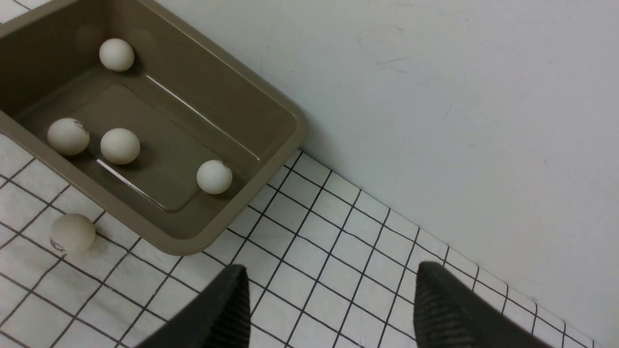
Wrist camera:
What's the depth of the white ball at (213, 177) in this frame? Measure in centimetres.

49.1 centimetres

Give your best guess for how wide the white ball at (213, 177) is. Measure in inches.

1.5 inches

